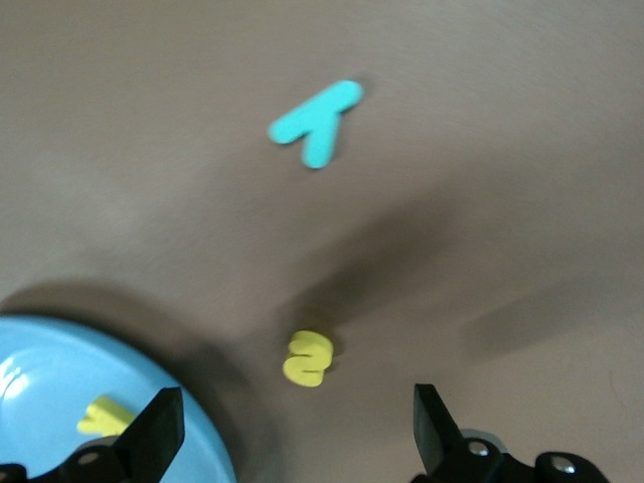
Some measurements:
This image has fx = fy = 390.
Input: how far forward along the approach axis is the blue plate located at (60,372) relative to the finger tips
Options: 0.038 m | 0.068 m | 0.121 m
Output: 0.038 m
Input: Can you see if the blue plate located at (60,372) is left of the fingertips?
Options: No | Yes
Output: Yes
